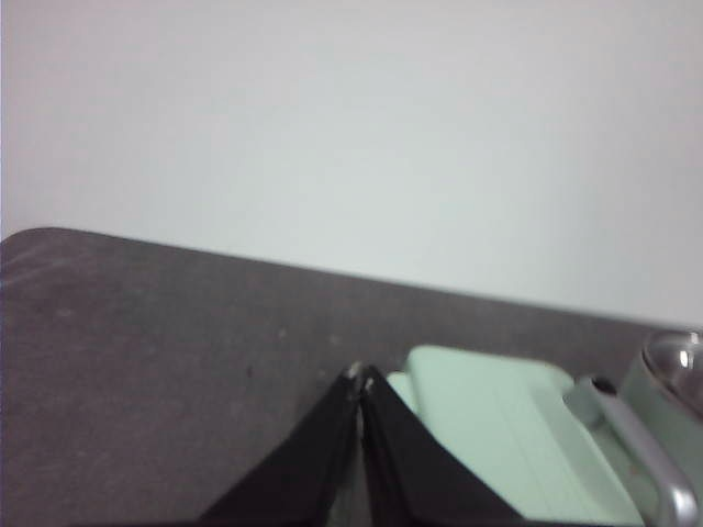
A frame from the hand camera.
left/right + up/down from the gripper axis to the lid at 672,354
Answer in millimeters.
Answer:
288 mm right; 169 mm down.
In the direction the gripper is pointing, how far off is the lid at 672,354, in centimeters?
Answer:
30.0 cm.
